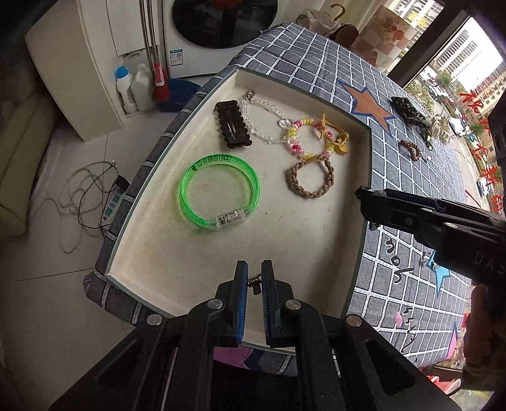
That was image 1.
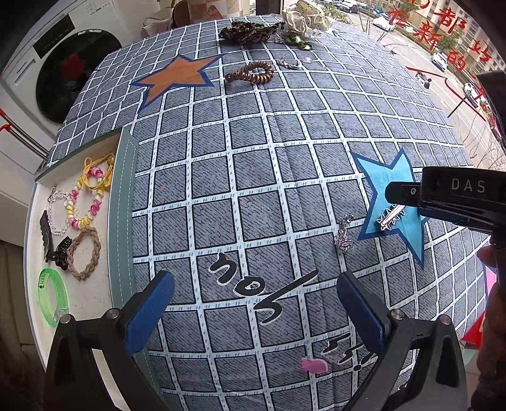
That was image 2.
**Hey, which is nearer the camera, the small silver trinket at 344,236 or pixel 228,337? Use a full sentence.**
Checking the small silver trinket at 344,236 against pixel 228,337, the one with less depth is pixel 228,337.

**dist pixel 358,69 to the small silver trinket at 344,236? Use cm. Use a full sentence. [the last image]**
The segment joining pixel 358,69 and the small silver trinket at 344,236 has a length of 29.5 centimeters.

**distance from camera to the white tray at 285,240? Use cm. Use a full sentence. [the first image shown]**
From where the picture was taken, the white tray at 285,240 is about 19.1 centimeters away.

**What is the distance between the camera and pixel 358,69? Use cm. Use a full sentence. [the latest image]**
Pixel 358,69 lies at roughly 24.0 centimeters from the camera.

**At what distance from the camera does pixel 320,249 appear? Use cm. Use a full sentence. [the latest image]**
The picture puts pixel 320,249 at a depth of 14.8 centimeters.

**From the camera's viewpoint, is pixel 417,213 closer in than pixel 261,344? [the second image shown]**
No

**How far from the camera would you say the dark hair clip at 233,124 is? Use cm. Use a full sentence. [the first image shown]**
The scene depth at the dark hair clip at 233,124 is 22.1 centimeters.

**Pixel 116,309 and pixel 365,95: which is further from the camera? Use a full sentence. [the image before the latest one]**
For pixel 116,309 versus pixel 365,95, the deeper object is pixel 365,95.

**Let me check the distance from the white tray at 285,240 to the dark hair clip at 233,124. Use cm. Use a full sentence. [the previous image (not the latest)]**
The estimated distance from the dark hair clip at 233,124 to the white tray at 285,240 is 14.7 centimeters.

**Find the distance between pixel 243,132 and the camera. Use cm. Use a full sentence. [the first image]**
The estimated depth of pixel 243,132 from the camera is 21.8 centimeters.

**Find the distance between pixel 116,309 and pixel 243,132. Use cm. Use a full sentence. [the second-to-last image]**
Between pixel 116,309 and pixel 243,132, the distance is 24.0 centimeters.

